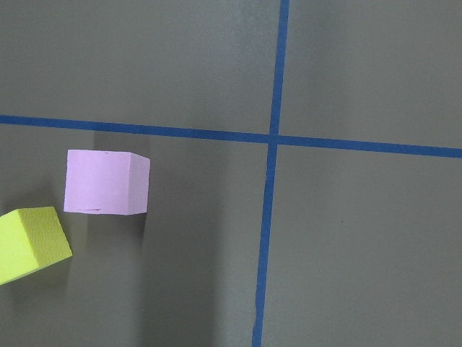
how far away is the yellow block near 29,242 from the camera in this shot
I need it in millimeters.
320 mm

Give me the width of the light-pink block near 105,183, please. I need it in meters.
0.08 m

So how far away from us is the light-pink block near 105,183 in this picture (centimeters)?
32 cm

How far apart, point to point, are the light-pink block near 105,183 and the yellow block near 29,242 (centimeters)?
9 cm

